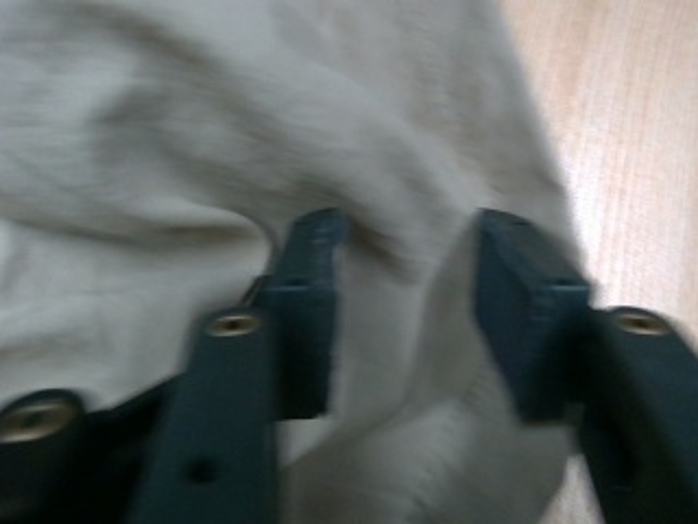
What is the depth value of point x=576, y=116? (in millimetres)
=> Estimated at 131 millimetres.
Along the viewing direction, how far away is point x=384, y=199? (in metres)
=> Around 0.110 metres.
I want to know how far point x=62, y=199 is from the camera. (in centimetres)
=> Depth: 10.9 centimetres.
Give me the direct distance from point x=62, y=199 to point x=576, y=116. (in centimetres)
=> About 13.4 centimetres.
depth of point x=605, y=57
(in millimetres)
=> I'd estimate 140 millimetres.
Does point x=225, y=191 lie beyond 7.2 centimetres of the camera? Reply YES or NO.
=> YES
